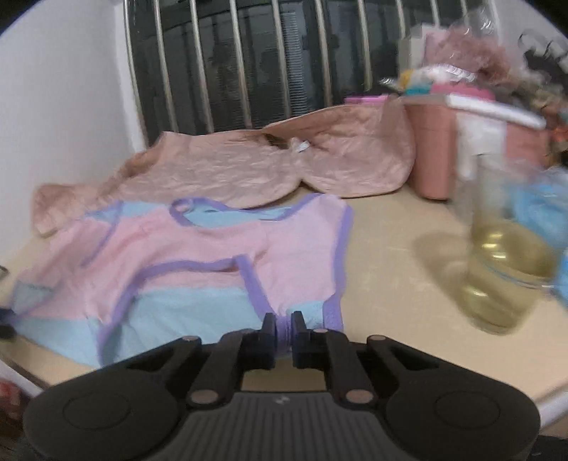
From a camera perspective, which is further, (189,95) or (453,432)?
(189,95)

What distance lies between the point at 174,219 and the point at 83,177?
67.1 cm

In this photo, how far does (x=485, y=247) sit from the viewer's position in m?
0.150

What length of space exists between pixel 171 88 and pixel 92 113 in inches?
12.25

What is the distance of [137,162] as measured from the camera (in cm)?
67.8

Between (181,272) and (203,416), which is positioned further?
(181,272)

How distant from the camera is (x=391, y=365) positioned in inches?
2.67

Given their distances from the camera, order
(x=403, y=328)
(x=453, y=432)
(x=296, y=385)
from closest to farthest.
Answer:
(x=453, y=432), (x=296, y=385), (x=403, y=328)

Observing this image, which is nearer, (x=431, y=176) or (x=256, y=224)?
(x=256, y=224)

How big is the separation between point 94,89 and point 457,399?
3.732ft

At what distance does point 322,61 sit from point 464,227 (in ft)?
2.331

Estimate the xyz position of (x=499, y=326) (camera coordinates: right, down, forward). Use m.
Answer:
(0.160, 0.051, 0.145)

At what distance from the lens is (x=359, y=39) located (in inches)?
23.87

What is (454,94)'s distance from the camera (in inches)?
9.63

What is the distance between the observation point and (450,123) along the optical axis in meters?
0.260

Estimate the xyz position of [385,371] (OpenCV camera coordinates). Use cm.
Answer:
(2.9, 3.3, 6.8)

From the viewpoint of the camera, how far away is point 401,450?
0.037 metres

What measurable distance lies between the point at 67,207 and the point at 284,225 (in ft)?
2.284

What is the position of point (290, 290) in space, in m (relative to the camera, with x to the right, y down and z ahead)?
(0.004, 0.023, 0.187)

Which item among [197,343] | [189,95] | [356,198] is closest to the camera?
[197,343]

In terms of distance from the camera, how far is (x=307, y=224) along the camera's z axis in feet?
0.883

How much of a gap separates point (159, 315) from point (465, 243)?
0.305m

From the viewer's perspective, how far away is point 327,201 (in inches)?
11.51
